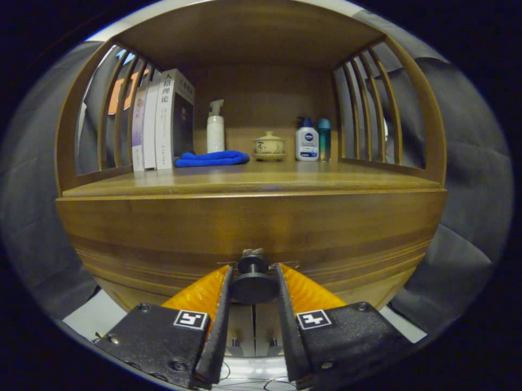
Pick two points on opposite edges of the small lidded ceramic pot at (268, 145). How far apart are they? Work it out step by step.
True size ≈ 7.1 cm
Edges: (254, 146), (284, 146)
Size in the image = 284 - 254 = 30 px
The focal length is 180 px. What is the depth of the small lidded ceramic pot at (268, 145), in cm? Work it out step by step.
Distance from the camera = focal length × true size / size in the image = 180 × 7.1 / 30 = 42.6 cm
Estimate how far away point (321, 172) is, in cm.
20.5
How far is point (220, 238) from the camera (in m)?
0.14
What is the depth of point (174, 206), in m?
0.13
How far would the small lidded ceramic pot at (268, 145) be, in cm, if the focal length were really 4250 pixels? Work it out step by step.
Distance from the camera = focal length × true size / size in the image = 4250 × 7.1 / 30 = 1005.8 cm
